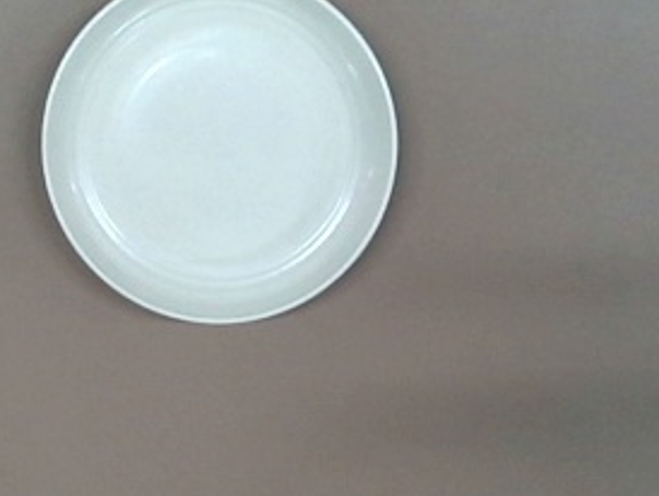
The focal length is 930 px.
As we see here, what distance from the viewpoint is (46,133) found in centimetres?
50.5

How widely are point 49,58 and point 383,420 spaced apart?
29.7cm

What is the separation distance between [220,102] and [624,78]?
233mm

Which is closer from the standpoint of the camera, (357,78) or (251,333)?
(357,78)

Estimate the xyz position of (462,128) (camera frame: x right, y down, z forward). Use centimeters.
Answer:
(7.6, -6.8, 55.7)

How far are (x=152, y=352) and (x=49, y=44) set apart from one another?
19.1cm

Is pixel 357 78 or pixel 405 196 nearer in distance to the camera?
pixel 357 78

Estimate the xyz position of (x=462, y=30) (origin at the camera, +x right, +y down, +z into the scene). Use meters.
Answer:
(0.074, -0.122, 0.546)

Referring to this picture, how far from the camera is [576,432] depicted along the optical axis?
1.985ft

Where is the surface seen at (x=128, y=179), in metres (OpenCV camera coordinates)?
(-0.117, -0.039, 0.534)

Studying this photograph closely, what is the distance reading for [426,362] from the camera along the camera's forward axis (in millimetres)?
584

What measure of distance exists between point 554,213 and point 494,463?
0.163 m

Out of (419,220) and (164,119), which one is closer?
(164,119)

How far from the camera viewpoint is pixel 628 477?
2.021 ft

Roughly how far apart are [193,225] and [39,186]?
3.67 inches

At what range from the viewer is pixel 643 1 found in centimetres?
55.5

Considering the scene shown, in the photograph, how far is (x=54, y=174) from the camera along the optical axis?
1.679 feet

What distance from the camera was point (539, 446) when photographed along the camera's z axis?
23.78 inches

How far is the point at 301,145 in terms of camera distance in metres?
0.543

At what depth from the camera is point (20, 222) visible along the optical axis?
1.762ft

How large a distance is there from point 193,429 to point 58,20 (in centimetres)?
25.8
